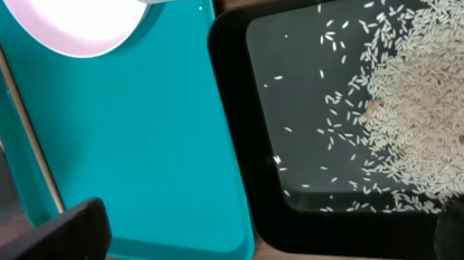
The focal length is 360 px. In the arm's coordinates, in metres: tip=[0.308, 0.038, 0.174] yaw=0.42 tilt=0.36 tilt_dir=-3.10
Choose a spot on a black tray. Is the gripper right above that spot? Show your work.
Black tray: at (265, 47)
Where the gripper would land: (357, 66)
Offset right in the image ≈ -0.069 m
Offset up in the image ≈ 0.009 m
Image right, in the arm's axes = (cos(yaw), sin(yaw)) = (cos(0.42), sin(0.42)) = (0.913, 0.408)
Image up, in the arm's axes = (-sin(yaw), cos(yaw)) = (-0.408, 0.913)
Move = offset right * image right + offset up * image up = -0.069 * (0.913, 0.408) + 0.009 * (-0.408, 0.913) = (-0.067, -0.020) m
Target = tip + move = (0.308, 0.038) + (-0.067, -0.020) = (0.241, 0.018) m
Distance to move = sqrt((-0.067)^2 + (-0.020)^2) = 0.070 m
Lined up (within 0.02 m)? 0.070 >= 0.02, so no
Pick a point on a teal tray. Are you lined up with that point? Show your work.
Teal tray: at (125, 112)
Where the gripper would land: (357, 66)
Offset right in the image ≈ -0.213 m
Offset up in the image ≈ -0.063 m
Image right, in the arm's axes = (cos(yaw), sin(yaw)) = (cos(0.42), sin(0.42)) = (0.913, 0.408)
Image up, in the arm's axes = (-sin(yaw), cos(yaw)) = (-0.408, 0.913)
Move = offset right * image right + offset up * image up = -0.213 * (0.913, 0.408) + (-0.063) * (-0.408, 0.913) = (-0.169, -0.144) m
Target = tip + move = (0.308, 0.038) + (-0.169, -0.144) = (0.139, -0.106) m
Distance to move = sqrt((-0.169)^2 + (-0.144)^2) = 0.222 m
Lined up (within 0.02 m)? 0.222 >= 0.02, so no
